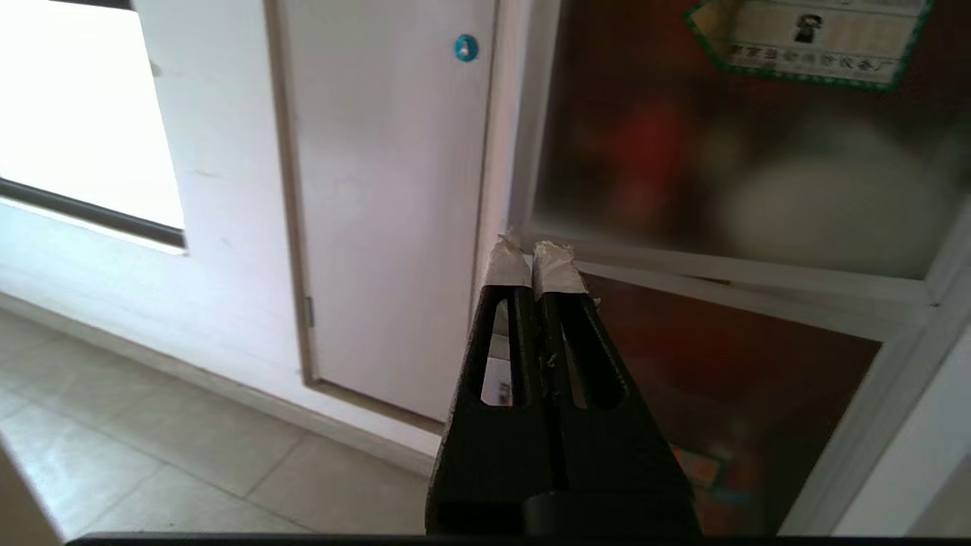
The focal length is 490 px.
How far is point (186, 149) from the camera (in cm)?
134.2
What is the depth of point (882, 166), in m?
0.653
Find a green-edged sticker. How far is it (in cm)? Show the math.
Pixel: (834, 42)
Edges: (702, 45), (913, 45)
Size in the image = 913 − 702 = 211 px
Actual size ≈ 22.0 cm
Depth = focal length × actual size ÷ size in the image = 490 × 22.0 ÷ 211 = 51.1 cm
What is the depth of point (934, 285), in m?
0.654
